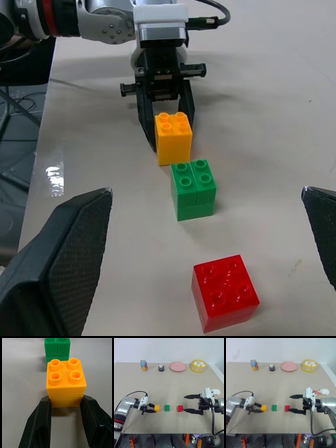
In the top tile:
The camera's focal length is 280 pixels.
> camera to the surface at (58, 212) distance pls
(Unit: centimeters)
7.5 cm
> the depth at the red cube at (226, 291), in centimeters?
16.1 cm
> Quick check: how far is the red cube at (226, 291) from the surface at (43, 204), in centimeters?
17.4 cm
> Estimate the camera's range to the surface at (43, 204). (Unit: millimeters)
250 mm
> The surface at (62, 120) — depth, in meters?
0.328 m
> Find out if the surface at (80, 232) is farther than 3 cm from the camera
yes
